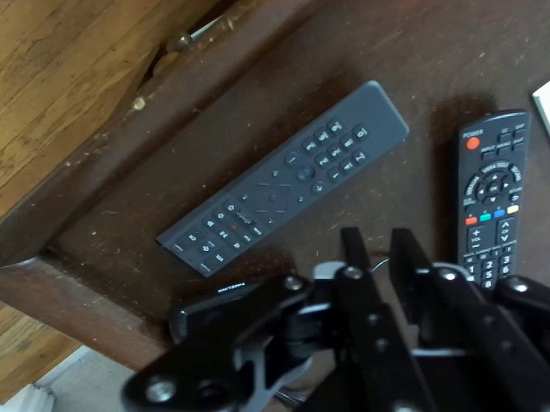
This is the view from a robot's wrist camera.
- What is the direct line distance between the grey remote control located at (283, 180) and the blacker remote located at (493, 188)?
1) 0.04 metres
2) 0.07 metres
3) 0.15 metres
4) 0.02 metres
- 3)
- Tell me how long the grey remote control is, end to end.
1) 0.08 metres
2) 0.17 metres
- 2)
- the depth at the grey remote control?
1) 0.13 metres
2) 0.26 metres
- 2)
